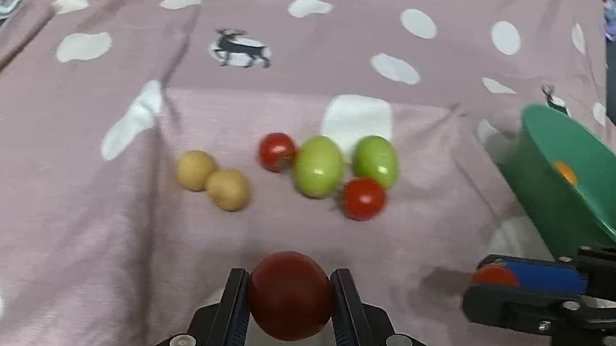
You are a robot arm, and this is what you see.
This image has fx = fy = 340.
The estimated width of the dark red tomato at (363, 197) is 0.031 m.
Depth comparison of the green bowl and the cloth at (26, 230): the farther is the green bowl.
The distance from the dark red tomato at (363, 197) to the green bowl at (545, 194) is 0.147 m.
